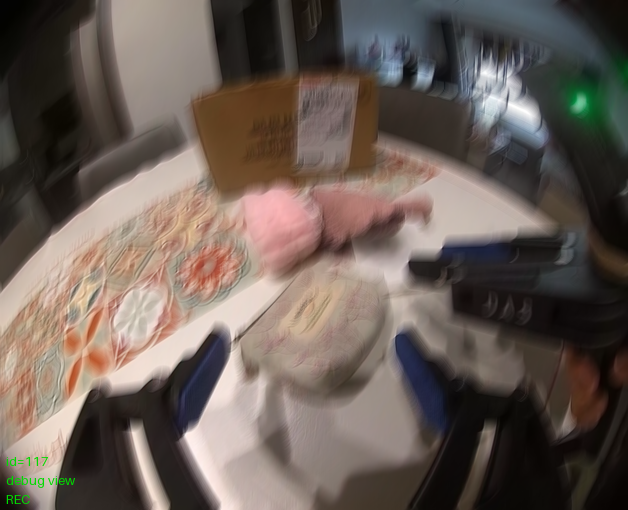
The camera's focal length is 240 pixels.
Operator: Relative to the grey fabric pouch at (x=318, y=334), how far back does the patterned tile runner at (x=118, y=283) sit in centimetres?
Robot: The patterned tile runner at (x=118, y=283) sits 8.2cm further back.
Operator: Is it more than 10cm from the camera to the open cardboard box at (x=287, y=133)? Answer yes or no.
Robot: Yes
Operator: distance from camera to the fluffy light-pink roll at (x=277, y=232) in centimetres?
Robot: That's 18.2cm.
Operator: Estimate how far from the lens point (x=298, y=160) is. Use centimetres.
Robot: It's 29.6cm away.
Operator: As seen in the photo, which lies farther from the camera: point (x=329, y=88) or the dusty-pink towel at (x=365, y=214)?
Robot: Point (x=329, y=88), it's more distant.
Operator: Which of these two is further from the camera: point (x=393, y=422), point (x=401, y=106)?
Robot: I think point (x=401, y=106).
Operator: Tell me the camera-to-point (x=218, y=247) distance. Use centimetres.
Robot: The depth is 24.4cm.
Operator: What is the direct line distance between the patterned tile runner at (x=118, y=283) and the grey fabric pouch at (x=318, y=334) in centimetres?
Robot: Around 25.0cm.
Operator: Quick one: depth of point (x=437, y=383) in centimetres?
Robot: 7.1cm.
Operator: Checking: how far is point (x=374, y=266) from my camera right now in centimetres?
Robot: Roughly 19.8cm from the viewpoint.
